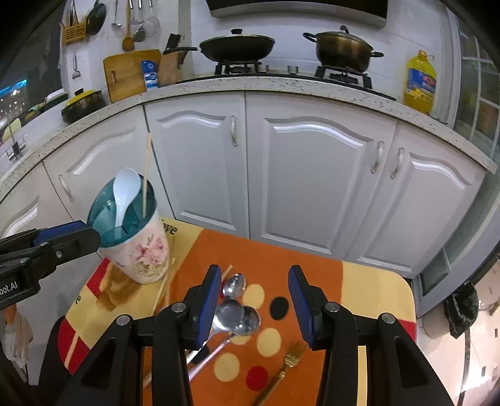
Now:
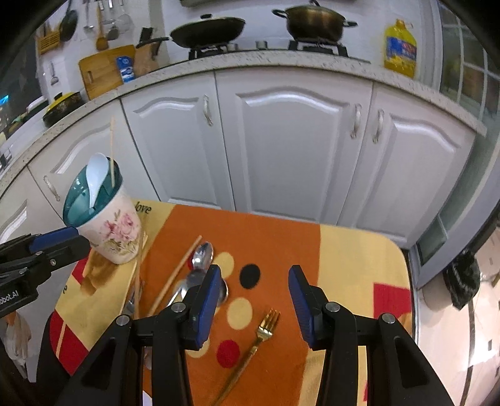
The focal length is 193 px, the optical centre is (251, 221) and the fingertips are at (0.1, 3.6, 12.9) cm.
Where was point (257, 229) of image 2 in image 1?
[286, 263]
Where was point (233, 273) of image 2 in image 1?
[264, 305]
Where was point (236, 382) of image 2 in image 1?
[263, 403]
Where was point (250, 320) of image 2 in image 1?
[279, 348]
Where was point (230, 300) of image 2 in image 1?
[260, 330]
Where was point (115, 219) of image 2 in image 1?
[147, 243]
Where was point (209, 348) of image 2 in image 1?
[239, 372]
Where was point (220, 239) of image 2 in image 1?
[250, 270]
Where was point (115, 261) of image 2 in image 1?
[138, 281]
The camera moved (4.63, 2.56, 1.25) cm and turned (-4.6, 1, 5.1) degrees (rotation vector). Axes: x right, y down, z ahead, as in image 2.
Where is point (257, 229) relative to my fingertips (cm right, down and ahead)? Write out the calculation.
In image 1: (286, 263)
Lens distortion: small
Corrected for the turn = (286, 263) rotated by (4.6, -1, -5.1) degrees = (285, 244)
Shift in x = 285 - 257 = 28 px
Pixels from centre = 285 - 251 = 34 px
Depth = (focal length × move right - pixels from centre × move ahead) / shift = (193 × 4.63 - 34 × 1.25) / 28 = (893.59 - 42.5) / 28 = 851.09 / 28 = 30.4 cm
Right of the camera = (x - centre x) × depth / focal length = (257 - 251) × 30.4 / 193 = 0.9 cm
Down from the camera = (y - centre y) × depth / focal length = (229 - 221) × 30.4 / 193 = 1.3 cm
Offset = (right, down, depth) - fingertips = (0.9, 1.3, 30.4) - (0.1, 3.6, 12.9) = (0.8, -2.3, 17.5) cm
Is that point where the fingertips would close? no
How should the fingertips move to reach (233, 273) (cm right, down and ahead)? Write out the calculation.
In image 1: (264, 305)
Lens distortion: small
Corrected for the turn = (264, 305) rotated by (4.6, -1, -5.1) degrees = (267, 286)
Shift in x = 267 - 233 = 34 px
Pixels from centre = 267 - 251 = 16 px
Depth = (focal length × move right - pixels from centre × move ahead) / shift = (193 × 4.63 - 16 × 1.25) / 34 = (893.59 - 20) / 34 = 873.59 / 34 = 25.7 cm
Right of the camera ≈ -2.4 cm
Down from the camera ≈ 7.1 cm
Offset = (right, down, depth) - fingertips = (-2.4, 7.1, 25.7) - (0.1, 3.6, 12.9) = (-2.5, 3.5, 12.8) cm
Is that point where the fingertips would close? no
